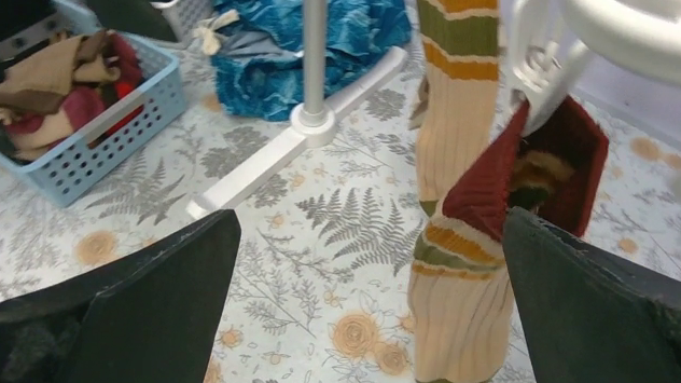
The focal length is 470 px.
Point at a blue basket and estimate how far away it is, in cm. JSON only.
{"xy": [70, 168], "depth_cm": 50.0}
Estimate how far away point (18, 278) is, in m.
0.469
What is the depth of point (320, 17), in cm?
46.2
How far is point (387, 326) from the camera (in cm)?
45.6
